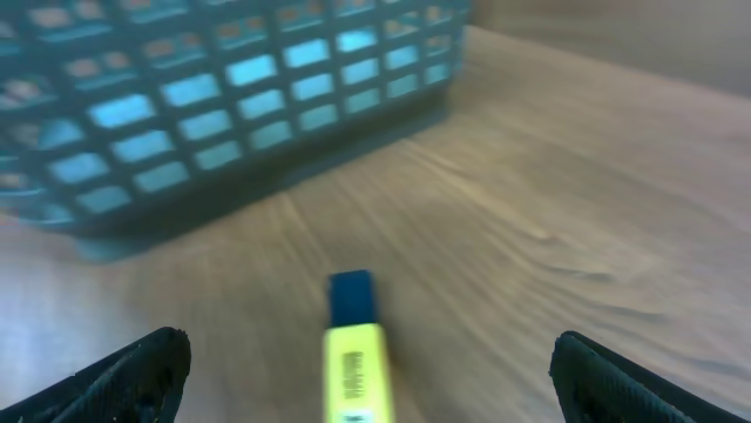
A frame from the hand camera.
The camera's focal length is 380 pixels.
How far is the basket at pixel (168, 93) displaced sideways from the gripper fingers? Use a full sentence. The lateral offset of the basket at pixel (168, 93) from the gripper fingertips is 11 centimeters to the left.
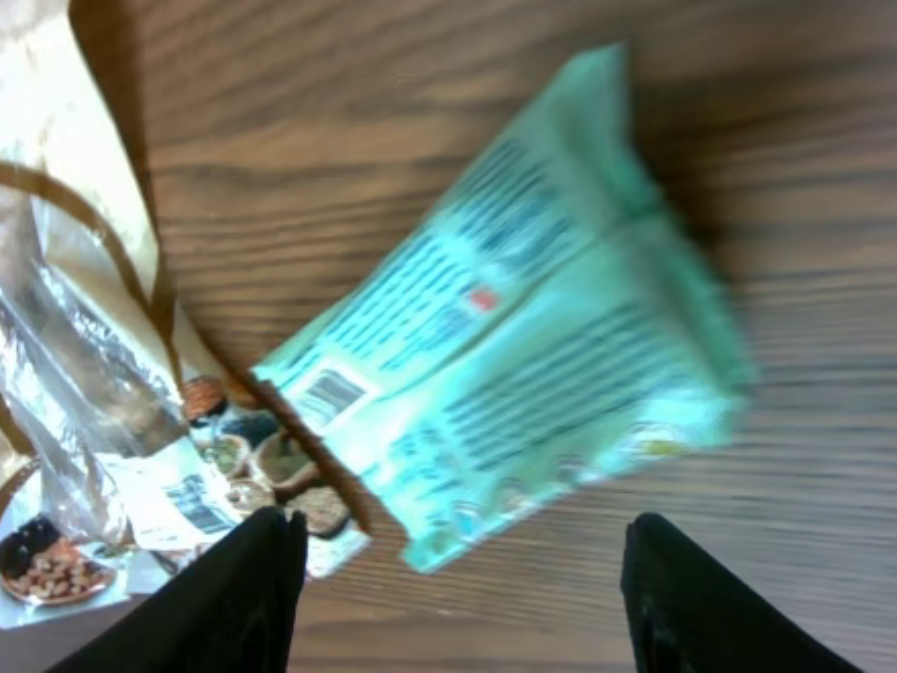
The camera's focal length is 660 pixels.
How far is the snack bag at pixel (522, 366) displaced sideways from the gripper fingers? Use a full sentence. The lateral offset of the snack bag at pixel (522, 366) from the gripper fingertips is 1 centimeter to the right.
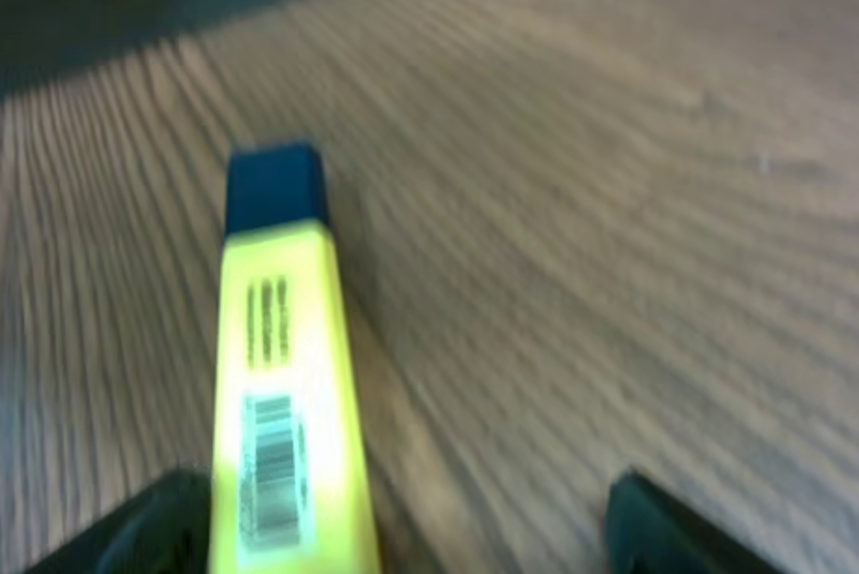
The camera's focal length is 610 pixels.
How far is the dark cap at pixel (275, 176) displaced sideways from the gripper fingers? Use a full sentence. The lateral offset of the dark cap at pixel (275, 176) from the gripper fingertips is 3 centimeters to the left.
